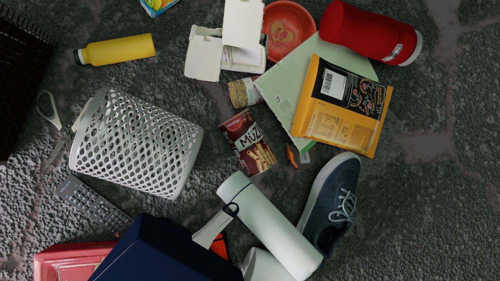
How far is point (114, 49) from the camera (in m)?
0.66
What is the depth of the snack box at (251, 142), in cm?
70.6
